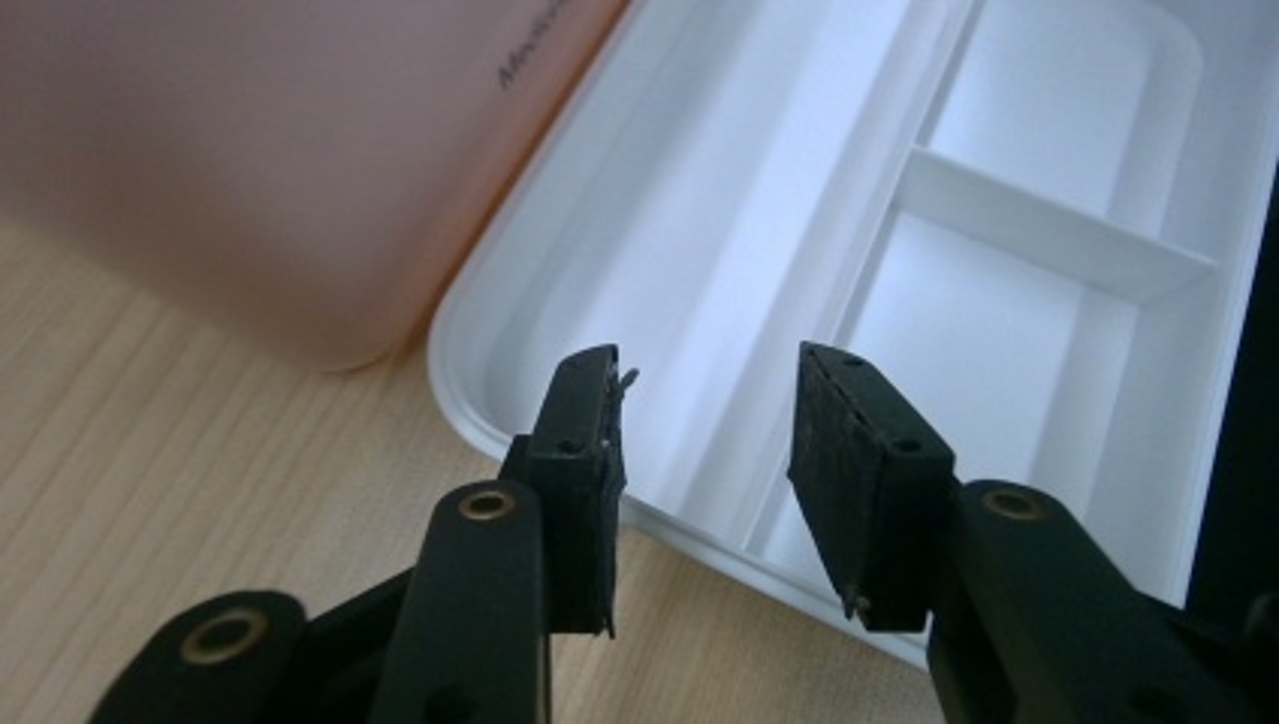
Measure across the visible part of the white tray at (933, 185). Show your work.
Physical size: about 18.6 cm
Opposite edges: (438, 315), (1241, 315)
Size in the image = 1241 - 438 = 803 px
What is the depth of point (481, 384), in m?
0.163
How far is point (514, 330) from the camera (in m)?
0.170
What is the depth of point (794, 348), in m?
0.171
